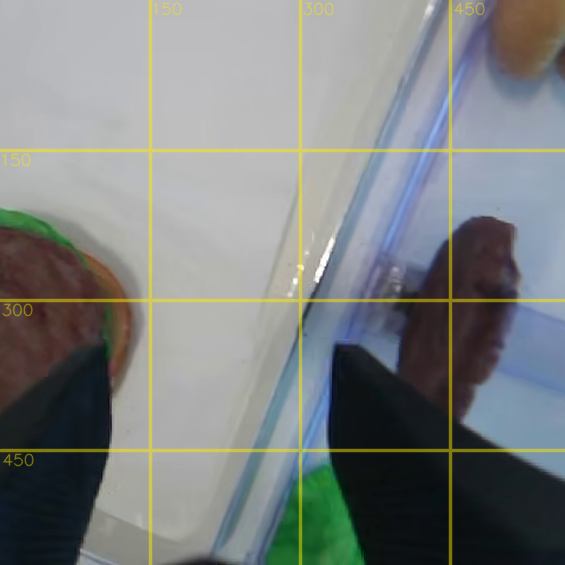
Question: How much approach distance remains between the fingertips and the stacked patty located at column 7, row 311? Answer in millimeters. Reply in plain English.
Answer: 142 mm or so.

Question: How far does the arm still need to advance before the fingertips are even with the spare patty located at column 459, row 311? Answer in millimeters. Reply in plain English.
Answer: 72 mm forward.

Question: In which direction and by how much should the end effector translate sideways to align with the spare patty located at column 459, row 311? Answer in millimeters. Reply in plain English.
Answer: Close to 82 mm to the right.

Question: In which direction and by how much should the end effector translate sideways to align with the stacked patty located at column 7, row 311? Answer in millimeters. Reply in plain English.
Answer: Just about 100 mm to the left.

